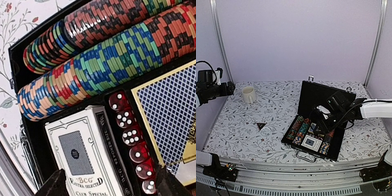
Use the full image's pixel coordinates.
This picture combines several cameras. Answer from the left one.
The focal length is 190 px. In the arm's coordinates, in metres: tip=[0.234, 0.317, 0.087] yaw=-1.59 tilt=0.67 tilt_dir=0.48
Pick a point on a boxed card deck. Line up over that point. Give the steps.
Boxed card deck: at (86, 163)
Spot straight below the gripper: (135, 153)
Gap right in the image ≈ -0.040 m
Gap up in the image ≈ -0.009 m
Image right, in the arm's axes = (cos(yaw), sin(yaw)) = (cos(-1.59), sin(-1.59)) = (-0.019, -1.000)
Image up, in the arm's axes = (-sin(yaw), cos(yaw)) = (1.000, -0.019)
Move = gap right * image right + gap up * image up = -0.040 * (-0.019, -1.000) + (-0.009) * (1.000, -0.019) = (-0.008, 0.040) m
Target = tip + move = (0.234, 0.317) + (-0.008, 0.040) = (0.226, 0.357) m
Length of the move = sqrt((-0.008)^2 + 0.040^2) = 0.041 m
Lined up before the move (within 0.02 m)? 0.041 >= 0.02, so no
